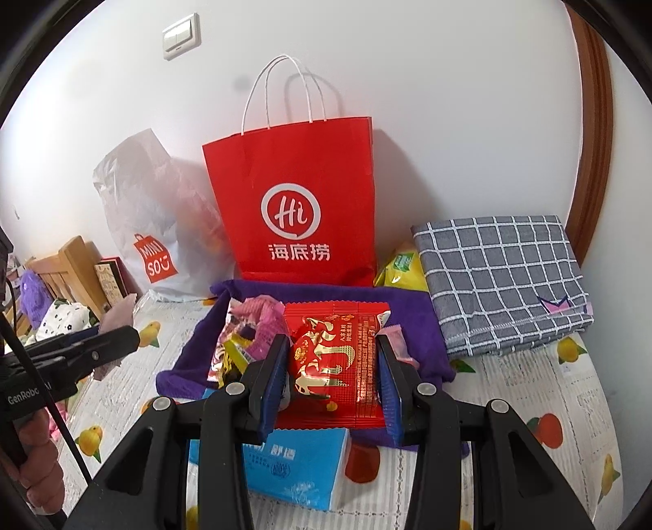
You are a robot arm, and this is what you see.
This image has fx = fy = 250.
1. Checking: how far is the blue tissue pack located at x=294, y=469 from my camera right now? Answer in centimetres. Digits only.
16.0
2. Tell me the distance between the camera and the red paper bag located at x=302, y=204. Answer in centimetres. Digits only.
31.8
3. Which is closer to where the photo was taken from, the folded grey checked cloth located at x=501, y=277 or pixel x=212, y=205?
folded grey checked cloth located at x=501, y=277
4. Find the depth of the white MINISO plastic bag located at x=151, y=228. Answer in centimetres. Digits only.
32.1
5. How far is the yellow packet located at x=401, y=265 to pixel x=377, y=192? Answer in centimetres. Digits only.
13.8
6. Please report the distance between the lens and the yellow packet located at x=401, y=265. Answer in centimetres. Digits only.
38.3
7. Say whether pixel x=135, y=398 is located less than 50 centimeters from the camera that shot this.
yes
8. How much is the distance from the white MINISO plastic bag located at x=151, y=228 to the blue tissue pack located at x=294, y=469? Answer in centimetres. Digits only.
38.2
